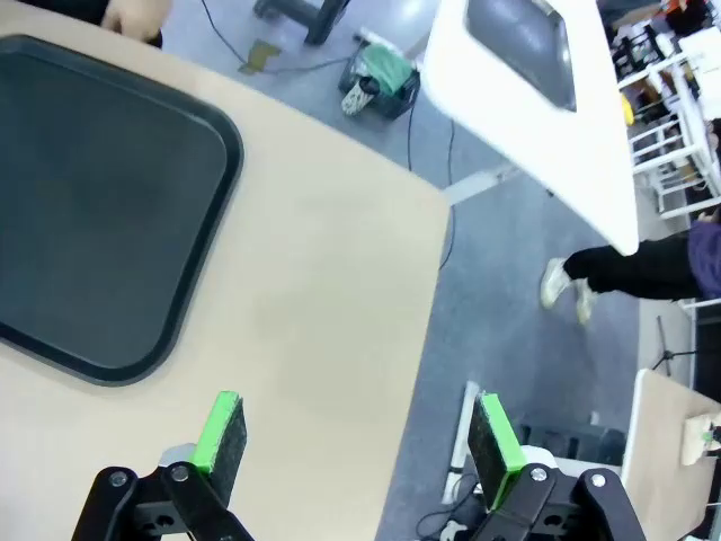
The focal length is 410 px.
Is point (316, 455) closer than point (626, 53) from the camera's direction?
Yes

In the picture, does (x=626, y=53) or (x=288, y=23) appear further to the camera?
(x=626, y=53)

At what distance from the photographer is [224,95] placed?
365 mm

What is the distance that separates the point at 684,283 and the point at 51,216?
1.771 meters

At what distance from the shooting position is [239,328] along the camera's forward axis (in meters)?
0.337

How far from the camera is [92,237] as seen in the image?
285 mm

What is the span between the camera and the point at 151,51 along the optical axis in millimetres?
333

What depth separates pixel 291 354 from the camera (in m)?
0.355

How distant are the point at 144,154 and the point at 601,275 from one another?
189.7 cm

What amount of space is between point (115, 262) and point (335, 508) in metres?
0.296

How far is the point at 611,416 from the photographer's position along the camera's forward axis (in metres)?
2.019

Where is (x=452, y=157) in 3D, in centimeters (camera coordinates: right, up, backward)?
(39.3, 53.6, -169.4)

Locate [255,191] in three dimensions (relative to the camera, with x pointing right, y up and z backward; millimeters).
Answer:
(-100, 83, -365)

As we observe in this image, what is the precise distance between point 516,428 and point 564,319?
638mm

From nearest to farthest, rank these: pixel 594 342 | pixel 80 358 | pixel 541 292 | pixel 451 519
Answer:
pixel 80 358, pixel 451 519, pixel 541 292, pixel 594 342

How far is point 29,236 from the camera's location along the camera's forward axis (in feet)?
0.844

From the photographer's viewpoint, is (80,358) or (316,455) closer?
(80,358)

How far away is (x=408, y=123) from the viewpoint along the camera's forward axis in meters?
1.610

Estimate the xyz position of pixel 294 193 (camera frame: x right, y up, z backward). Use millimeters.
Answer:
(-65, 84, -384)

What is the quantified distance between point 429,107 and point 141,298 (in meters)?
1.663

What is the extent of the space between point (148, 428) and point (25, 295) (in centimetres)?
15.1

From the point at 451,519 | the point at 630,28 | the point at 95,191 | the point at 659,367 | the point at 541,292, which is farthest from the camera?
the point at 630,28

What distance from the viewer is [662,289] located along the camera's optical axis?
1.340 meters
